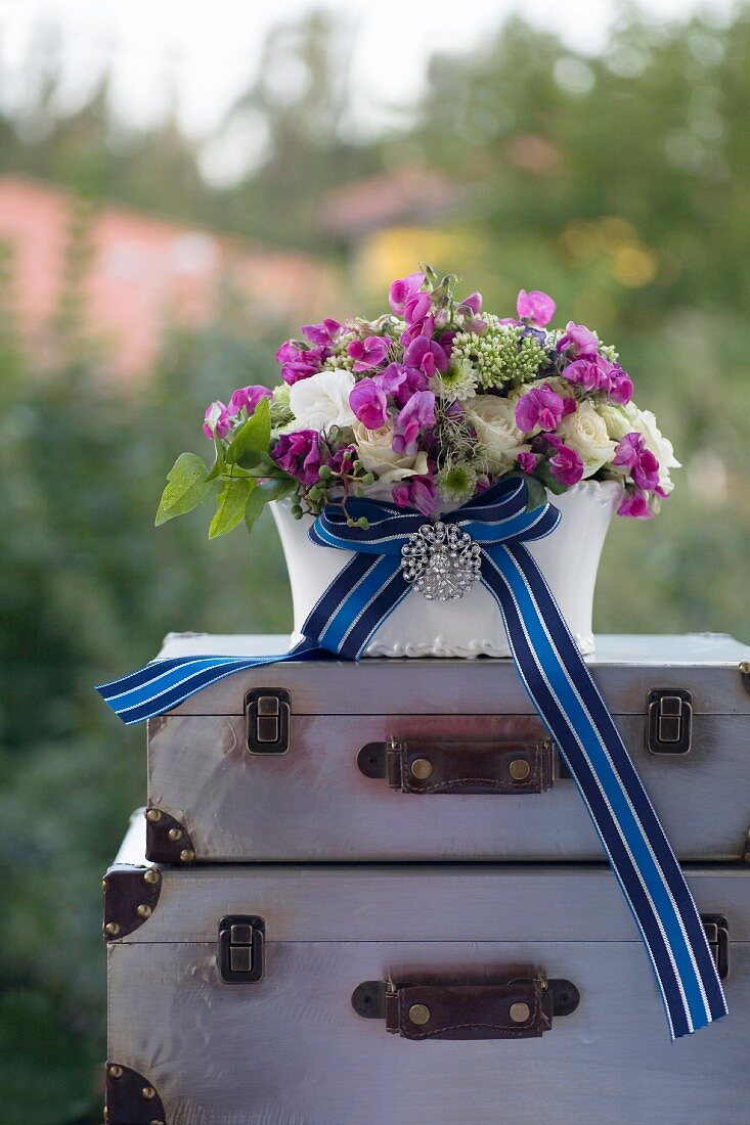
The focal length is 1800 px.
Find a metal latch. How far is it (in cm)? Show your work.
Position in the image: (669, 721)
Endpoints: (667, 753), (671, 690)
Span in pixels = sqrt((671 - 667)^2 + (753 - 690)^2) = 63 px
Real span ≈ 4.0 cm
Distance from the camera = focal length * real span / span in pixels = 1800 * 4.0 / 63 = 114.3 cm
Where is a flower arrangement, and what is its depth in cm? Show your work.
Position in the image: (427, 415)
Endpoints: (175, 464), (629, 393)
Span in pixels = sqrt((629 - 175)^2 + (464 - 393)^2) = 460 px
Real span ≈ 28.8 cm
Distance from the camera = focal length * real span / span in pixels = 1800 * 28.8 / 460 = 112.7 cm
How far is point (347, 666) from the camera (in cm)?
114.2
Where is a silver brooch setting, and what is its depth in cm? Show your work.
Position in the image: (440, 561)
Endpoints: (406, 541), (476, 581)
Span in pixels = sqrt((476 - 406)^2 + (581 - 541)^2) = 81 px
Real span ≈ 5.0 cm
Distance from the camera = focal length * real span / span in pixels = 1800 * 5.0 / 81 = 111.1 cm
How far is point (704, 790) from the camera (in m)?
1.153
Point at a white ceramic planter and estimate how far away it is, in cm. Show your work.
Position in the image: (478, 605)
Endpoints: (295, 602), (596, 569)
Span in pixels = sqrt((596 - 295)^2 + (602 - 569)^2) = 303 px
Real span ≈ 19.6 cm
Distance from the camera = focal length * real span / span in pixels = 1800 * 19.6 / 303 = 116.4 cm
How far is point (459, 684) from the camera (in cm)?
113.9
